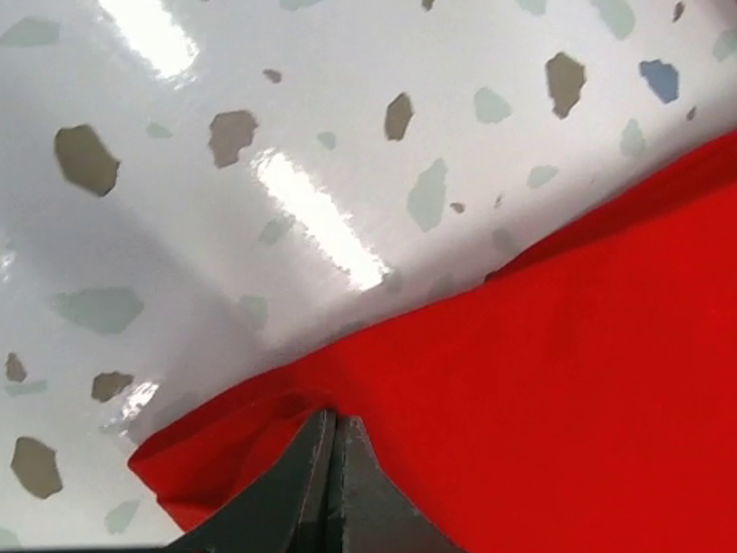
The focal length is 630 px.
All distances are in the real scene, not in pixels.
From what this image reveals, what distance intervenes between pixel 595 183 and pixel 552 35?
51mm

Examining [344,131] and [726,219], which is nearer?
[344,131]

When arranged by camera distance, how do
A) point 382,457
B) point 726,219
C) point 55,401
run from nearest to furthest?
1. point 55,401
2. point 382,457
3. point 726,219

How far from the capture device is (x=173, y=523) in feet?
0.649

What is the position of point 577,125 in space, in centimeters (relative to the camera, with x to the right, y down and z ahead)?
(7.0, -5.0, 21.1)

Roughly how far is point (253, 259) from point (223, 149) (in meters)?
0.033

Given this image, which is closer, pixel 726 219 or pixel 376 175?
pixel 376 175

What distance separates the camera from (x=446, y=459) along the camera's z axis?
227 millimetres

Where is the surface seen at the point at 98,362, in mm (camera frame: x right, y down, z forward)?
(-79, 25, 180)

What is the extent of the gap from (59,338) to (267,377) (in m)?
0.061

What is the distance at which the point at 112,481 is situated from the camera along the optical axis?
0.189 metres

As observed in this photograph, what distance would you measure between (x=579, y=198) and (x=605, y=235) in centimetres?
1.5

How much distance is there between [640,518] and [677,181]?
0.149 metres

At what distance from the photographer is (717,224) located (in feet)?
0.788

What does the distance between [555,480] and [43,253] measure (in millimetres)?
201

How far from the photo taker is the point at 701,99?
0.735 feet

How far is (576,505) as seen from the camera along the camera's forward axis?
25.3cm

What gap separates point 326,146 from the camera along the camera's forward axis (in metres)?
0.187

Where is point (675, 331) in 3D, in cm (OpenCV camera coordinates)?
(12.3, 2.2, 24.6)

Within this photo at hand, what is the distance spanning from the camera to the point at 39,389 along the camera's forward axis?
6.96 inches

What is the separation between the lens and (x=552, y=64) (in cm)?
20.4

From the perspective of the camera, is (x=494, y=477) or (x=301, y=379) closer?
(x=301, y=379)

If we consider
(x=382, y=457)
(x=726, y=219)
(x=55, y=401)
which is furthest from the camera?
(x=726, y=219)
